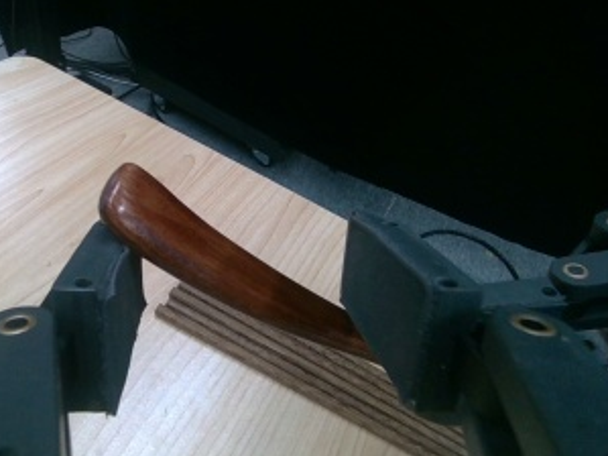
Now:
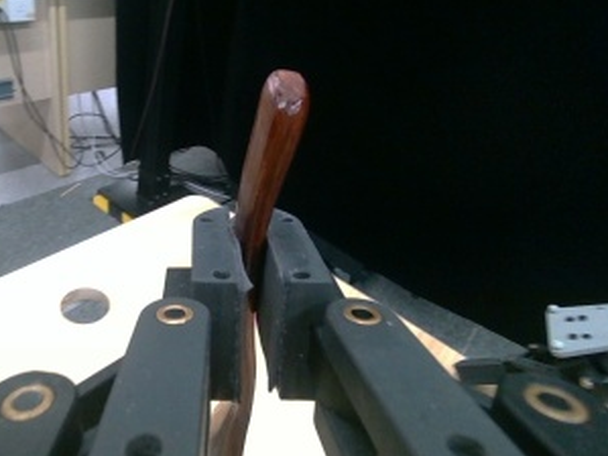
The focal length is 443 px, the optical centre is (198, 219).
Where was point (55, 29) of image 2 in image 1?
out of view
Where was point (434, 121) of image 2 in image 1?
out of view
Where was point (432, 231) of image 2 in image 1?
[347, 97]
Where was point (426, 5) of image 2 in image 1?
out of view
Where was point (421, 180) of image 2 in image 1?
[334, 39]
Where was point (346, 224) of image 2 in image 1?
[260, 101]
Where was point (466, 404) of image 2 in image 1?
on the gripper
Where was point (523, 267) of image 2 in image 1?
[437, 127]
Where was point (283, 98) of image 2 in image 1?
moved
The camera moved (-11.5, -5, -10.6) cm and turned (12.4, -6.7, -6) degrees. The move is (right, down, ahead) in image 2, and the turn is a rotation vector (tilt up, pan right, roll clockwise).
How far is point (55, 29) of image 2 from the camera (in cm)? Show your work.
In image 1: out of view, so can't triangulate
Depth by eye ~ 142.0 cm
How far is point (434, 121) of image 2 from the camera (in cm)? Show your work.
In image 1: out of view, so can't triangulate
Depth by eye ~ 107.5 cm
